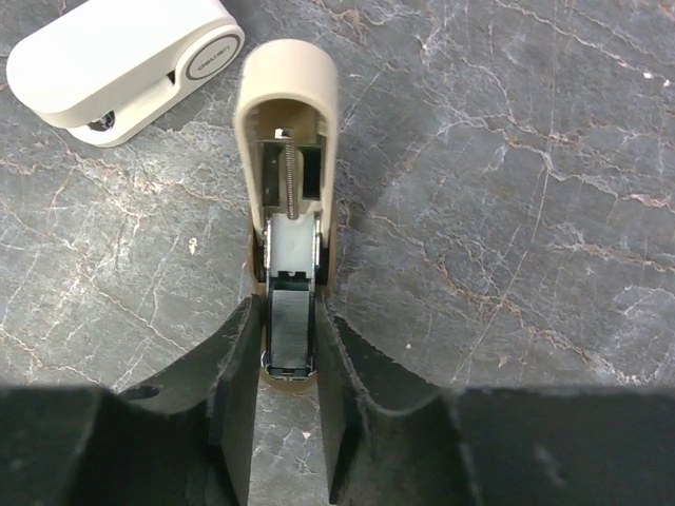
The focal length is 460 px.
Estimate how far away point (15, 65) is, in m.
0.12
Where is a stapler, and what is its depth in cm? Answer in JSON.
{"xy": [286, 110], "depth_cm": 10.2}
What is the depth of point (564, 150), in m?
0.16
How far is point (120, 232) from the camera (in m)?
0.16
